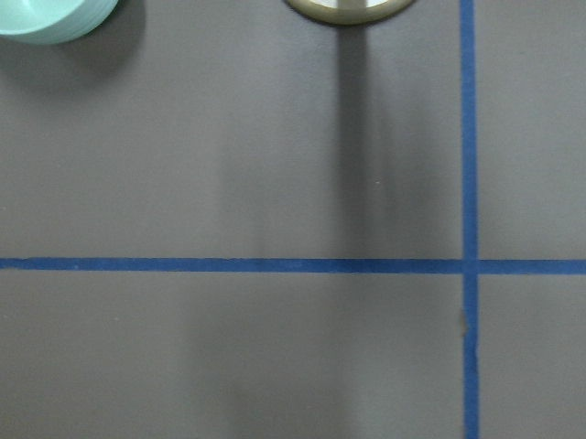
Input: Work out how far the point at (456, 36) is from the camera's viewpoint.
Output: 299 millimetres
Input: Looking at this photo, what's the depth of the point at (423, 296)?
Output: 291 millimetres
Input: So how far away from us is the point at (3, 420) in this picture?
Output: 322 millimetres
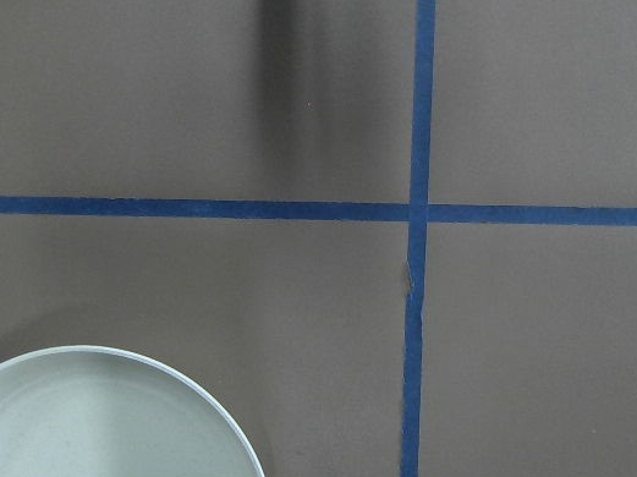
Input: Work out how far the point at (168, 356) is from the camera's viewpoint.
Output: 324 millimetres
Input: Looking at this photo, what's the depth of the point at (422, 127)?
Output: 311 millimetres
Input: So how far away from us is the point at (553, 436) in this picture?
Output: 327 millimetres
